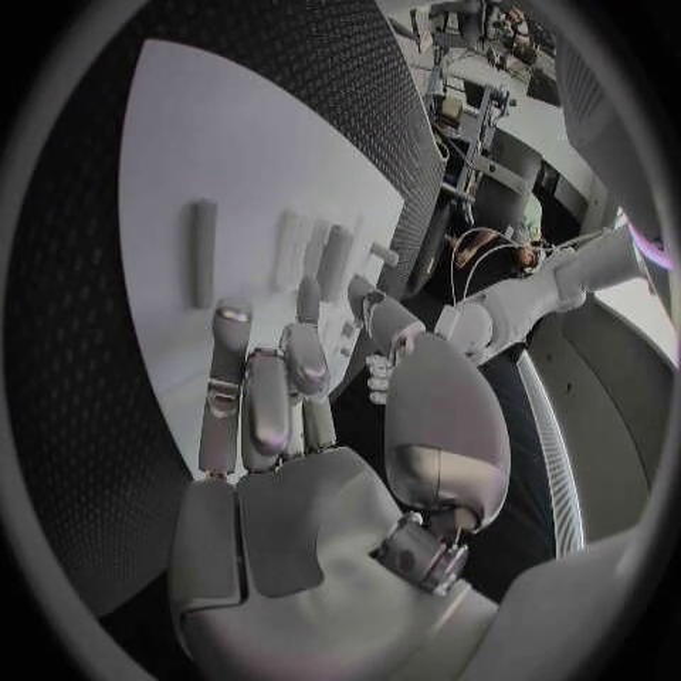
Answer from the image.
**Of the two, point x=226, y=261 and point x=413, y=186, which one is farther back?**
Point x=413, y=186.

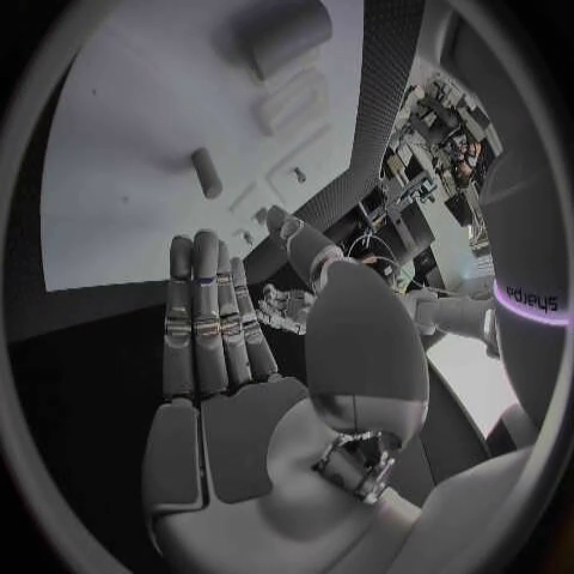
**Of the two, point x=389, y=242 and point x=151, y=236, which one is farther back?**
Point x=389, y=242.

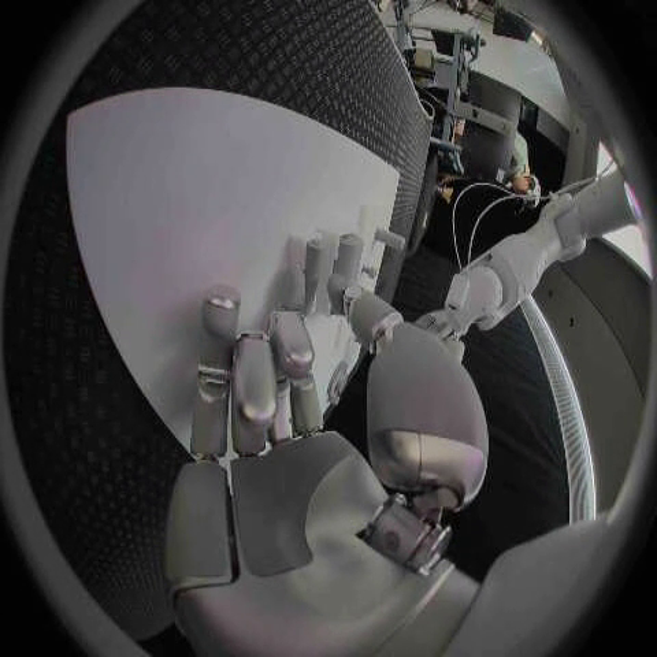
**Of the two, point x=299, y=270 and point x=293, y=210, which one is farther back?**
Point x=299, y=270.

